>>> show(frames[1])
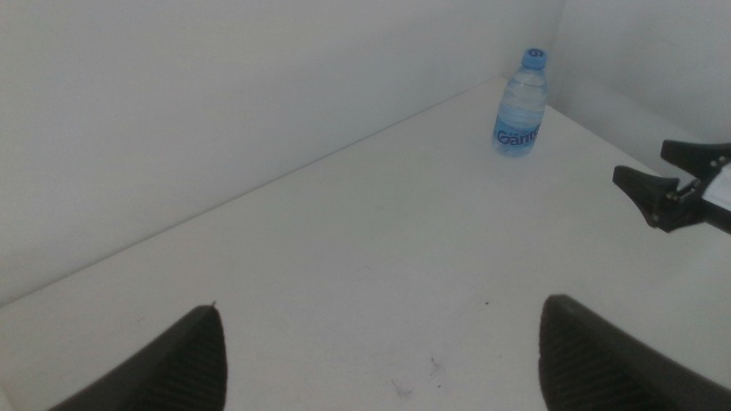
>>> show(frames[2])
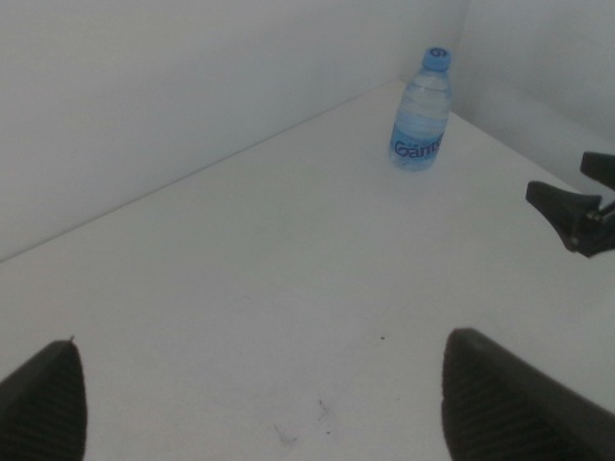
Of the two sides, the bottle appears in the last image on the right.
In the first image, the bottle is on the right.
